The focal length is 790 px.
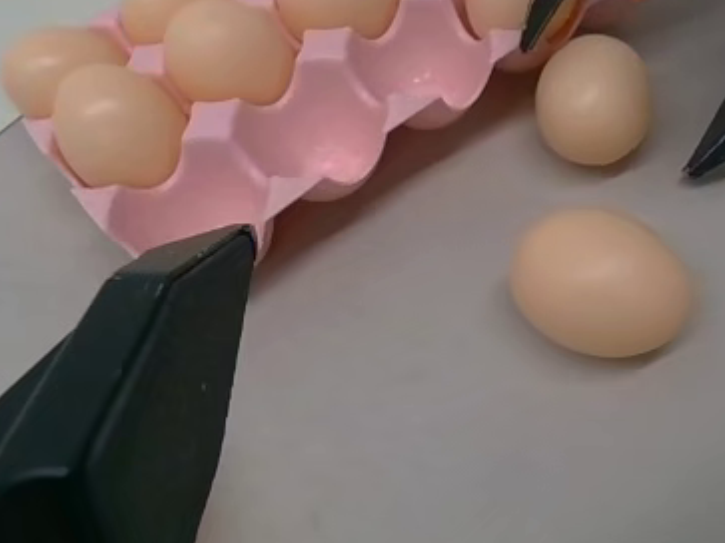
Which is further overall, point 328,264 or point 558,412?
point 328,264

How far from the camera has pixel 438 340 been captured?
0.22m

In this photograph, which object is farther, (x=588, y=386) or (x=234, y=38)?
(x=234, y=38)

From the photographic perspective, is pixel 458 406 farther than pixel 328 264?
No

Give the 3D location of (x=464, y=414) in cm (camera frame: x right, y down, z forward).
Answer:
(2.7, 3.8, 20.8)

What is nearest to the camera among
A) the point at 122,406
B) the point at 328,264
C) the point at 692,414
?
the point at 122,406

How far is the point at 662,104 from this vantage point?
0.857ft

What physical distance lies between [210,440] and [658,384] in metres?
0.15

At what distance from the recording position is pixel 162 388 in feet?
0.24

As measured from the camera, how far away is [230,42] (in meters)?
0.26

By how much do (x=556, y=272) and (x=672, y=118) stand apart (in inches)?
3.74

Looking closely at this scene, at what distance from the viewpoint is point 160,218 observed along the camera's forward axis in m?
0.25

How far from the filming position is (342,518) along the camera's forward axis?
0.655ft

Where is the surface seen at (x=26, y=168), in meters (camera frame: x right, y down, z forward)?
(-0.124, -0.039, 0.302)

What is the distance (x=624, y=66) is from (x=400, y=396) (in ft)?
0.41

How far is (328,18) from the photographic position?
0.26 m

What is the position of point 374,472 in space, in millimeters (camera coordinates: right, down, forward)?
(3, 51, 205)

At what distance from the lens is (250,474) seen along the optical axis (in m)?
0.21

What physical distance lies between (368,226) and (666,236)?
9.3cm

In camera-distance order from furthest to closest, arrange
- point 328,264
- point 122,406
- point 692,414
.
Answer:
1. point 328,264
2. point 692,414
3. point 122,406

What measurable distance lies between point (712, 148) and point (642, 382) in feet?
0.26

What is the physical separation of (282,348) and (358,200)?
59mm

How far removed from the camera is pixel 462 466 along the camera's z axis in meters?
0.20
